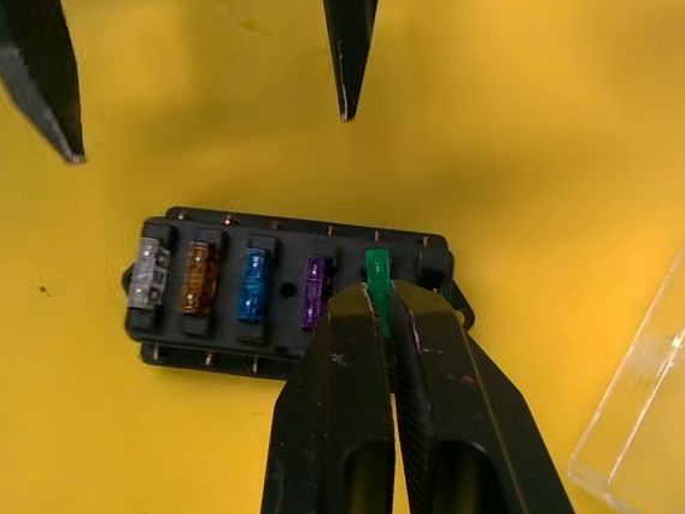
**What's the z-distance of the green fuse at (376, 284) from the camera?
A: 18.3 cm B: 9.6 cm C: 5.0 cm D: 2.7 cm**
B

**Are the camera and pixel (48, 75) separated by more than 6.5 cm?
A: Yes B: No**
A

**Find the distance between pixel (374, 372) and the camera.
A: 3.7 cm B: 6.6 cm**
B

**Does pixel (448, 407) fall at a range of less than 3 cm from the camera?
A: No B: Yes**
A

**dist pixel (374, 372) to the green fuse at (376, 284)?
A: 2.0 cm B: 5.2 cm C: 8.4 cm D: 3.2 cm**
D

**depth check: pixel (322, 373) vs pixel (215, 397), which is farther
A: pixel (215, 397) B: pixel (322, 373)**
A

**distance camera pixel (60, 290)
A: 15.6 cm B: 24.1 cm C: 37.3 cm**
A

